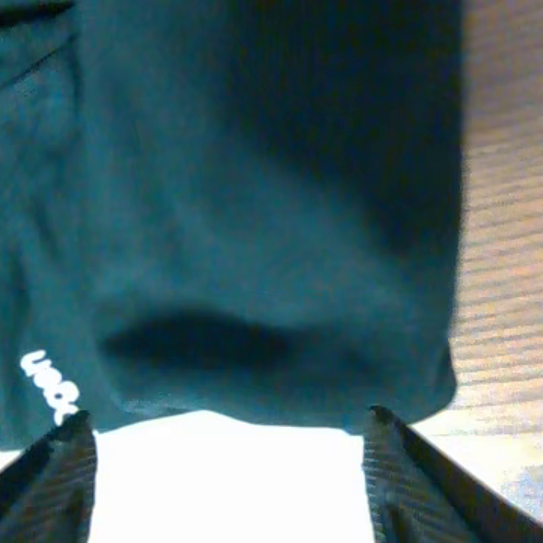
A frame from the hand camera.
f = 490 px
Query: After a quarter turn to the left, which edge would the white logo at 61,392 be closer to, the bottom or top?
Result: bottom
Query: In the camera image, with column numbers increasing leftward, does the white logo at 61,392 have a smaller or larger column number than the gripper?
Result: larger
